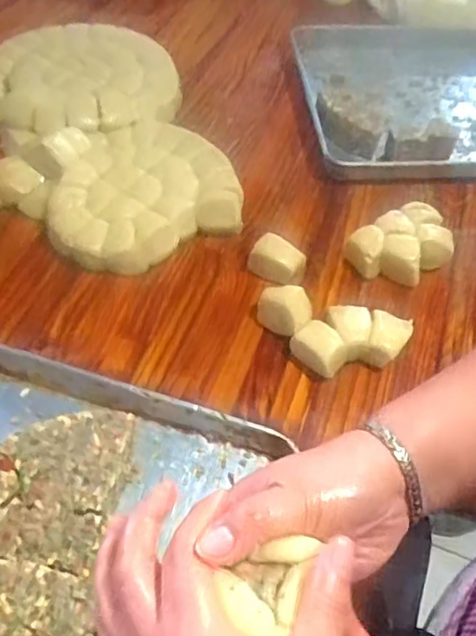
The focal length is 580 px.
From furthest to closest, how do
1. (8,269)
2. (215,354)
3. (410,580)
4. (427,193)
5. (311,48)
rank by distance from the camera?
(311,48), (427,193), (8,269), (215,354), (410,580)

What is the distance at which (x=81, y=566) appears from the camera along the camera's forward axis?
1.811 ft

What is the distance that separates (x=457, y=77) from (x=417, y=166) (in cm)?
35.0

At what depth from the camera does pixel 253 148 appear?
93.2 centimetres

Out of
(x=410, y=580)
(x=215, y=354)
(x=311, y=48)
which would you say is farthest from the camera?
(x=311, y=48)

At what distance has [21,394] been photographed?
700mm

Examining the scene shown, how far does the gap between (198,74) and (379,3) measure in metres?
0.581

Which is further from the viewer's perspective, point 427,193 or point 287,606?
point 427,193

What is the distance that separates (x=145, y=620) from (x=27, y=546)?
33.9cm

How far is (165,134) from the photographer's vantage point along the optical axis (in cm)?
88.1

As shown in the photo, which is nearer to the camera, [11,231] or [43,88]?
[11,231]

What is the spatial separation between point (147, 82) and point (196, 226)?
0.329m

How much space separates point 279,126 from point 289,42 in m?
0.261

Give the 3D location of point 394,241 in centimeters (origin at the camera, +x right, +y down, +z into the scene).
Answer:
(21.1, -10.4, 76.8)

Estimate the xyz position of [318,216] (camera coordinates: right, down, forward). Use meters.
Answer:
(0.122, -0.155, 0.869)

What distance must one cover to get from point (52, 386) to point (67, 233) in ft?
0.649

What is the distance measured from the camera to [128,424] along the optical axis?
633mm

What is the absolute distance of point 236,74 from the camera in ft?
3.530

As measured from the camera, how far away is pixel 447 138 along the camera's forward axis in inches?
36.48

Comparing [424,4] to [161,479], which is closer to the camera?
[161,479]

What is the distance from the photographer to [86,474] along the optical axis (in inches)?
23.54

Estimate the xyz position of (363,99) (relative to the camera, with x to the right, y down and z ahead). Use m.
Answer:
(0.236, -0.410, 1.059)

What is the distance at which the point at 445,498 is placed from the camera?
12.79 inches
